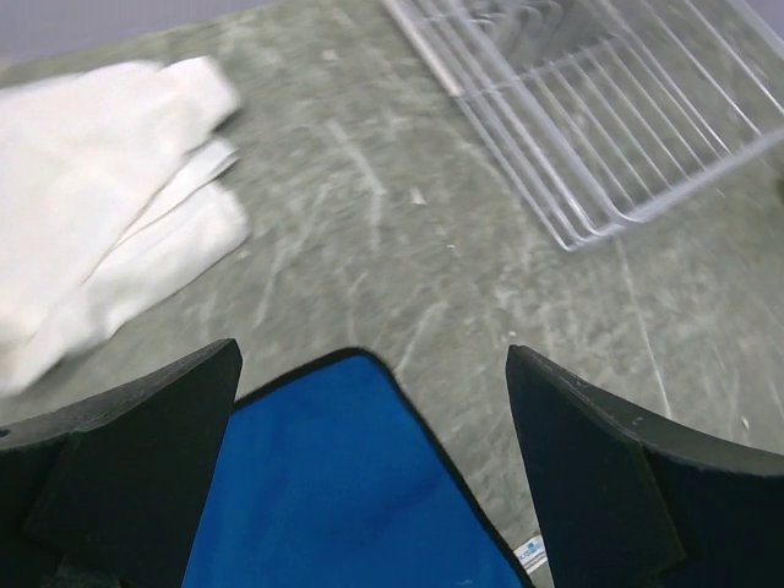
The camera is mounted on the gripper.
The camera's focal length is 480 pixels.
1. If the robot picked up the blue cloth near (336, 495), which horizontal direction would it need to carry it to reach the white cloth near (115, 214)?
Options: left | right
left
2. On the screen, to get to the white cloth near (115, 214), which vertical direction does the blue cloth near (336, 495) need to take?
Options: up | down
up
